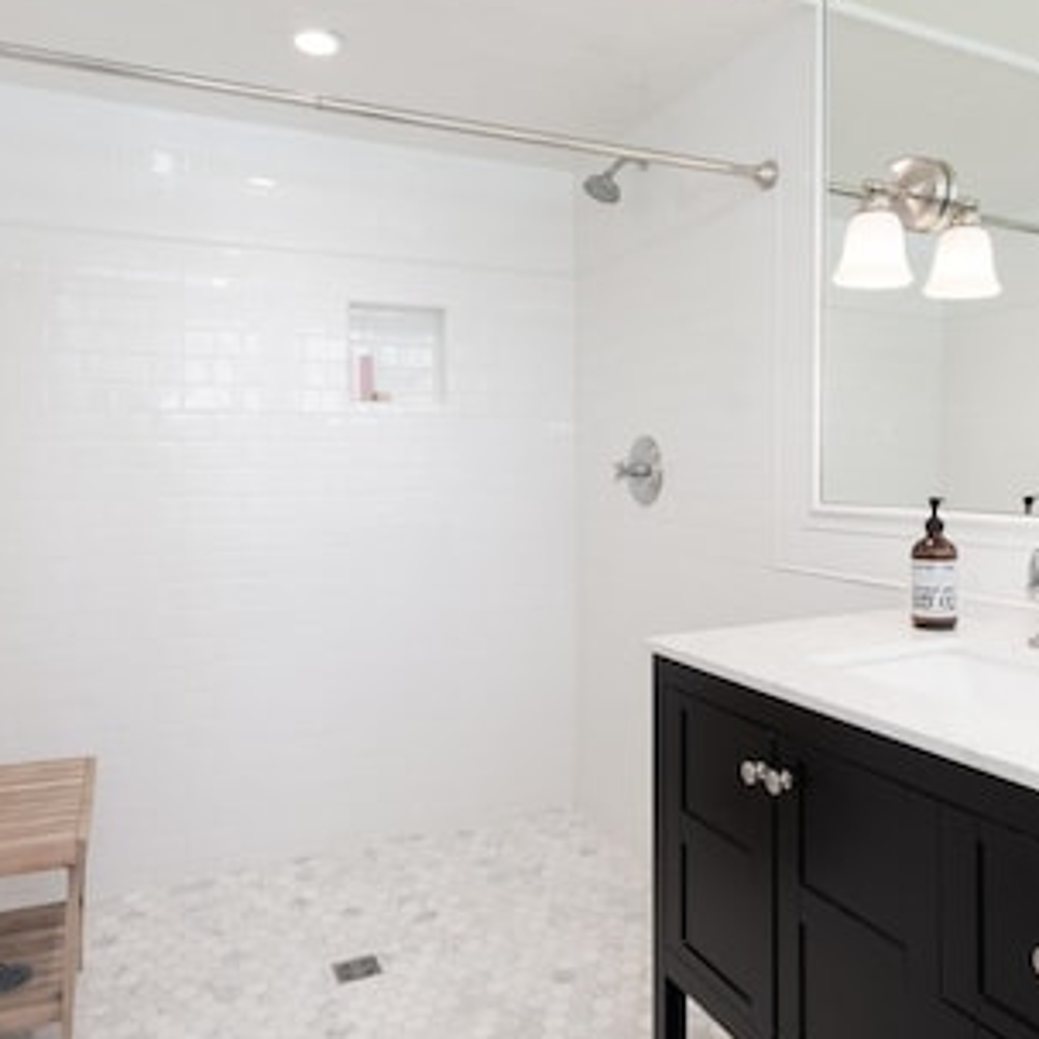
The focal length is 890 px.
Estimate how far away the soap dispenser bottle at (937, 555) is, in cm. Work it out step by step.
Endpoints: (934, 497), (934, 631)
Physical span ≈ 24.3 cm
Apparent span = 631 - 497 = 134 px
Distance from the camera = focal length * physical span / apparent span = 890 * 24.3 / 134 = 161.4 cm
